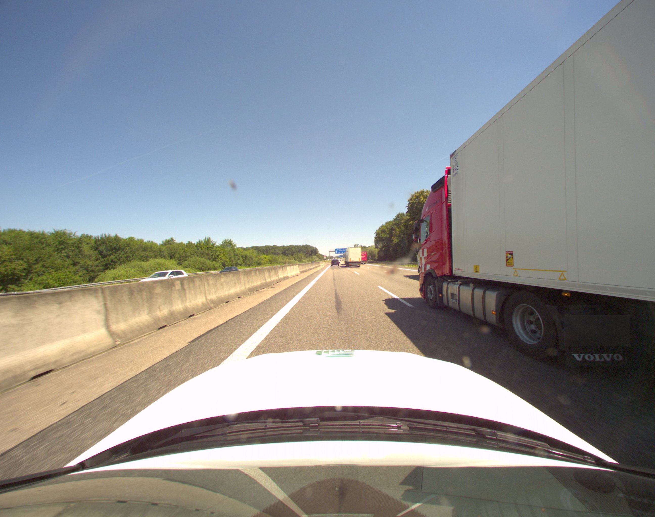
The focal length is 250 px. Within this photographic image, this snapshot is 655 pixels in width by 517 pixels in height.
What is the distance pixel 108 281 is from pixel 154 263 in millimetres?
7508

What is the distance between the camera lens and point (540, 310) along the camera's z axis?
3.53 meters

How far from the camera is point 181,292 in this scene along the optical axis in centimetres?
698

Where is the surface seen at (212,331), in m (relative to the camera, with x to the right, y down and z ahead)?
(-2.60, 1.59, 5.31)

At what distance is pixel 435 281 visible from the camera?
7187 millimetres

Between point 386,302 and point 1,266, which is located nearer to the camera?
point 386,302

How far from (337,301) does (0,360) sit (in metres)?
7.35

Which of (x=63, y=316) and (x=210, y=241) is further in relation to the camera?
(x=210, y=241)

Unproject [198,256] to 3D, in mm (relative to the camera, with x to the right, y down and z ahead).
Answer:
(-39072, -260, 71833)

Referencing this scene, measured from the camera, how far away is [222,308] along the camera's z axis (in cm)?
832

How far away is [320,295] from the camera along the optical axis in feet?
34.8

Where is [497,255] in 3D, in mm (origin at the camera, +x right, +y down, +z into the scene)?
(2917, -33, 4324)

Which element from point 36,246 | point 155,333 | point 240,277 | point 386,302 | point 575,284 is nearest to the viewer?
point 575,284

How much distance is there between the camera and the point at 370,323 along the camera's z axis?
5.75 m

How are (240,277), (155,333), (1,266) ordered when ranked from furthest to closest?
(1,266)
(240,277)
(155,333)

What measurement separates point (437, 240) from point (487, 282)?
204 cm

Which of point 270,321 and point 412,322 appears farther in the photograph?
point 270,321

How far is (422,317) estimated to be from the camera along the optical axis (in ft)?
20.4

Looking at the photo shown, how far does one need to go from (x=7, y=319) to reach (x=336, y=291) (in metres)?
9.81

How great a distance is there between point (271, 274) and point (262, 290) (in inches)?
142

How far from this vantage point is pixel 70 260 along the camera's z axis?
3960 cm

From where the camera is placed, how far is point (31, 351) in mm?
3456

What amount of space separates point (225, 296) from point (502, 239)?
8.92 meters
